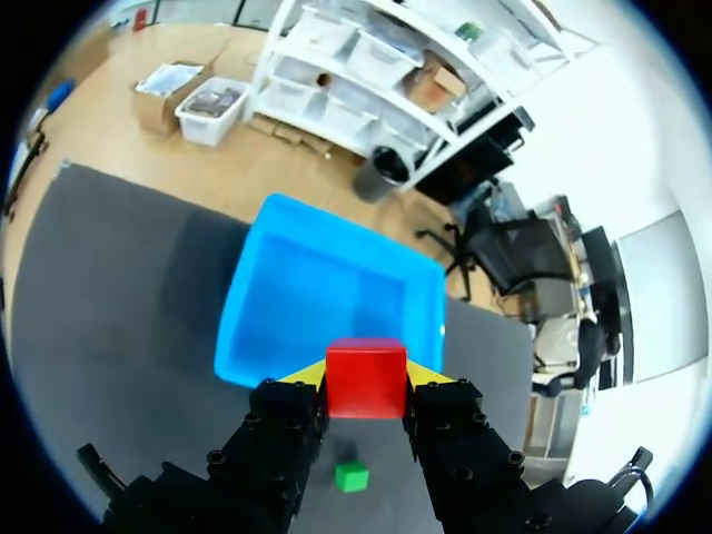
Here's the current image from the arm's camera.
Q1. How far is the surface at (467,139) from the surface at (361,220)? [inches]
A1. Roughly 29.7 in.

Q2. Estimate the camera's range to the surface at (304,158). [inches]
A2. Roughly 47.7 in.

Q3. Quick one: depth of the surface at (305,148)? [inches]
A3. Roughly 48.6 in.

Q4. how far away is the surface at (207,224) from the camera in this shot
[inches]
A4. Roughly 8.8 in.

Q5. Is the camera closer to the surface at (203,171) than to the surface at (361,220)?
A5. Yes.

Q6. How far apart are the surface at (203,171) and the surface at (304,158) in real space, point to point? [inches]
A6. Roughly 22.9 in.

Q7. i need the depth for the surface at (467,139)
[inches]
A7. Roughly 40.3 in.

